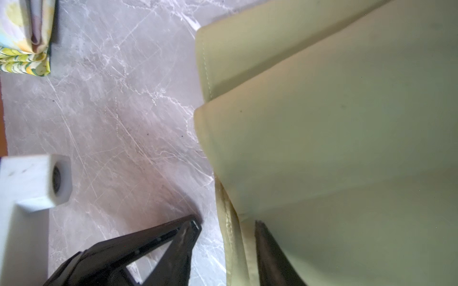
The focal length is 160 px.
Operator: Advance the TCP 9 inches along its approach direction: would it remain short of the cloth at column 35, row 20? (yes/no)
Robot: No
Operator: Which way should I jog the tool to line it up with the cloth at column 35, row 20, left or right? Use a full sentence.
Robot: To bring the tool in line with the cloth at column 35, row 20, nudge it left.
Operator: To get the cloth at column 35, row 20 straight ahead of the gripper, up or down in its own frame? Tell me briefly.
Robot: It's up in the gripper's frame.
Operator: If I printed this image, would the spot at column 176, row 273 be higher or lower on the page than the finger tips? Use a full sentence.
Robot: The spot at column 176, row 273 is lower in the image.
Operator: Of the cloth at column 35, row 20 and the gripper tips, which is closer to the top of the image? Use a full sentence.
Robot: The cloth at column 35, row 20 is nearer the top of the image than the gripper tips.
